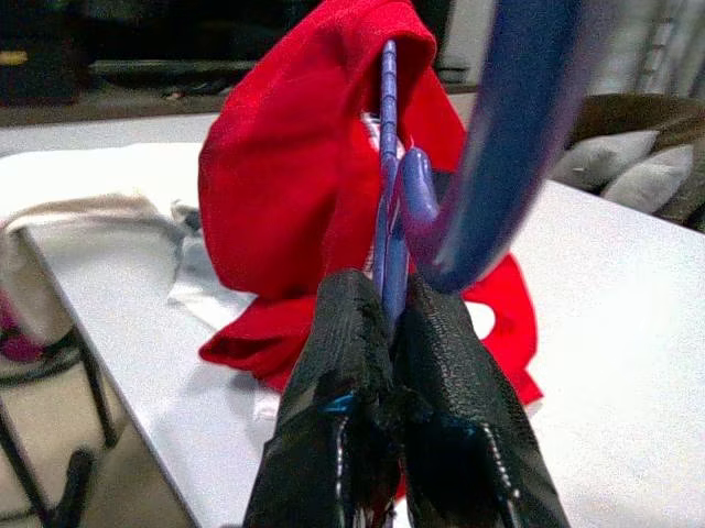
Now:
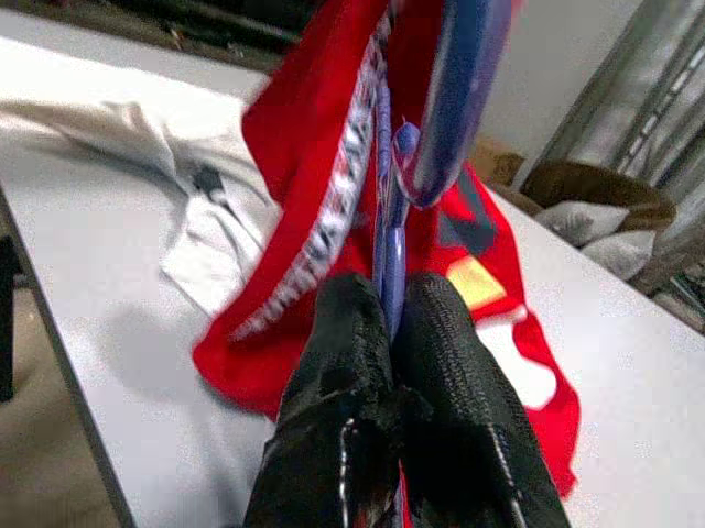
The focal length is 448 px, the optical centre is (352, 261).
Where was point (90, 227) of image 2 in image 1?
[113, 281]
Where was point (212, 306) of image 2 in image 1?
[208, 318]
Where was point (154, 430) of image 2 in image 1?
[173, 415]
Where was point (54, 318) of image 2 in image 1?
[94, 353]
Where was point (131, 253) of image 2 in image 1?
[146, 293]
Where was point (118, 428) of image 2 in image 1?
[146, 418]
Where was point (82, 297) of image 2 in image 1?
[112, 334]
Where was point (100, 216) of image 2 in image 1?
[120, 271]
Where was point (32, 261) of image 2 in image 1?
[74, 316]
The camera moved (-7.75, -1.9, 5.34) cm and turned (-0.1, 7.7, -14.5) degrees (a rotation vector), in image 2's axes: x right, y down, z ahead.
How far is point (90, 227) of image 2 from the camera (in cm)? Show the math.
Match in image 1: (113, 281)
Lens distortion: small
Corrected for the turn = (113, 281) rotated by (0.1, -7.7, 14.5) degrees = (33, 208)
Disparity in x = 33 - 90 = -57 px
Pixels from centre = 33 - 352 = -319 px
Depth = (focal length * move right - pixels from centre * move ahead) / disparity = (448 * (-7.75) - (-319) * 5.34) / (-57) = (-3472 - (-1703.46)) / (-57) = -1768.54 / (-57) = 31.0 cm
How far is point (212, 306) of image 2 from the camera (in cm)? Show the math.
Match in image 1: (208, 318)
Lens distortion: small
Corrected for the turn = (208, 318) rotated by (0.1, -7.7, 14.5) degrees = (128, 273)
Disparity in x = 128 - 212 = -84 px
Pixels from centre = 128 - 352 = -224 px
Depth = (focal length * move right - pixels from centre * move ahead) / disparity = (448 * (-7.75) - (-224) * 5.34) / (-84) = (-3472 - (-1196.16)) / (-84) = -2275.84 / (-84) = 27.1 cm
